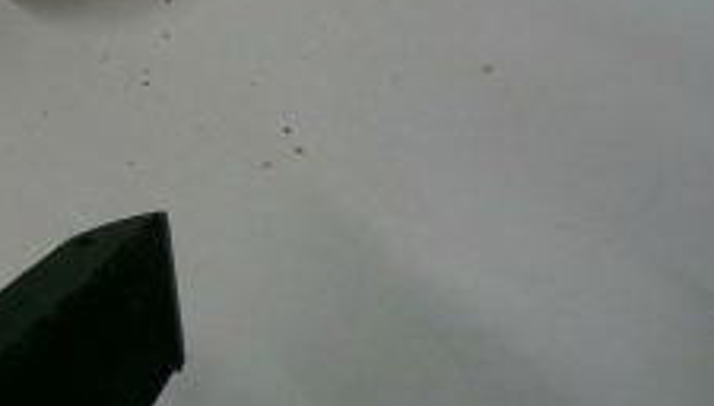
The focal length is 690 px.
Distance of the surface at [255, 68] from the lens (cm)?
approx. 15.9 cm
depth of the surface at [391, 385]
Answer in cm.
approx. 11.7 cm
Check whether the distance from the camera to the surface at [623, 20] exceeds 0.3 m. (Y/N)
N
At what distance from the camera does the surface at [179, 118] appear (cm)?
approx. 15.6 cm
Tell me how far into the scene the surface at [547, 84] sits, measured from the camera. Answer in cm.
approx. 14.0 cm
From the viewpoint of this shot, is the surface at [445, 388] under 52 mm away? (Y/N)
N
